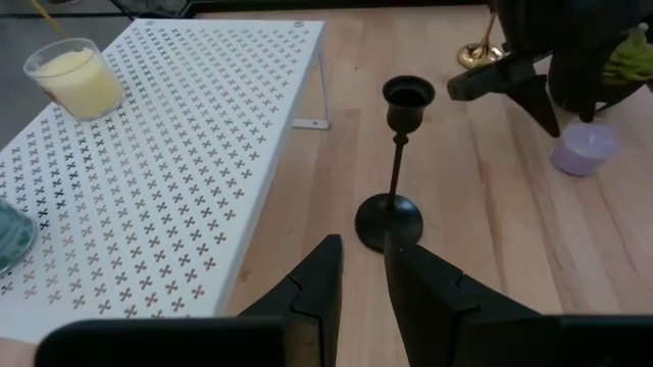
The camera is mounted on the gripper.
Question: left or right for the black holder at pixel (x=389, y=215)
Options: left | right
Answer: right

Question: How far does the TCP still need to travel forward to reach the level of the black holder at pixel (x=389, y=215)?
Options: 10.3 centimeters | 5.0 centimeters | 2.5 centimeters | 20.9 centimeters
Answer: 20.9 centimeters

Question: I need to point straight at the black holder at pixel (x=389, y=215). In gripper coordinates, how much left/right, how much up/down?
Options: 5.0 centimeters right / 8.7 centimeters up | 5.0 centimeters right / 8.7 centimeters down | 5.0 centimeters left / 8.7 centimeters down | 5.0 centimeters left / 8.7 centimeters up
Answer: 5.0 centimeters right / 8.7 centimeters down

